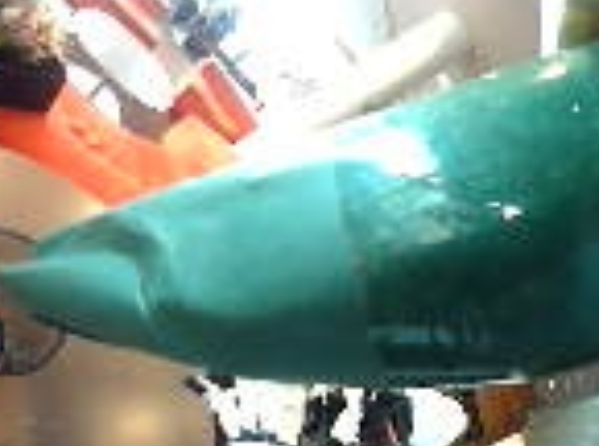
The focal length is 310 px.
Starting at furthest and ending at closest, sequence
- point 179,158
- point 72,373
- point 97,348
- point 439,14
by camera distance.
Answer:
point 439,14
point 179,158
point 97,348
point 72,373

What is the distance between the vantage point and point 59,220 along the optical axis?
47.7 cm

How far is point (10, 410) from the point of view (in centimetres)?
25.8

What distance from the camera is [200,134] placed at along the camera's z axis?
2.48 metres

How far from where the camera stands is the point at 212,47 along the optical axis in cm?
475.3

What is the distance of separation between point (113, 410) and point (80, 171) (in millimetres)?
660

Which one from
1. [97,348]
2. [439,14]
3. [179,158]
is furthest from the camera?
[439,14]

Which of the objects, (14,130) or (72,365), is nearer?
(72,365)

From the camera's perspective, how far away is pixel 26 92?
55.4 cm

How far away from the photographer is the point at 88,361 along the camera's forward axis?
1.373 feet

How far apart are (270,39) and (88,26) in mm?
3865

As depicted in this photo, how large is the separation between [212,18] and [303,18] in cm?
154.1

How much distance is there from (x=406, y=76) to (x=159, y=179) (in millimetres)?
2749

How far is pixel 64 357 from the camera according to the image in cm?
38.0

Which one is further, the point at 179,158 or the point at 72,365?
the point at 179,158

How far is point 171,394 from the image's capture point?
557mm

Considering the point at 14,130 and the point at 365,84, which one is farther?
the point at 365,84

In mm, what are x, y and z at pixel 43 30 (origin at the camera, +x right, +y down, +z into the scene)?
(-727, -584, 599)

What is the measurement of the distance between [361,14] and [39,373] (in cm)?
558.7

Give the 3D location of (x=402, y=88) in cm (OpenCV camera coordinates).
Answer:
(115.6, -138.9, 316.0)

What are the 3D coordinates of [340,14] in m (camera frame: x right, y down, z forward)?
(0.833, -3.282, 4.412)

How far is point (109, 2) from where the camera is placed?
2252 mm

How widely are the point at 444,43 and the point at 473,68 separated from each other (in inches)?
25.59
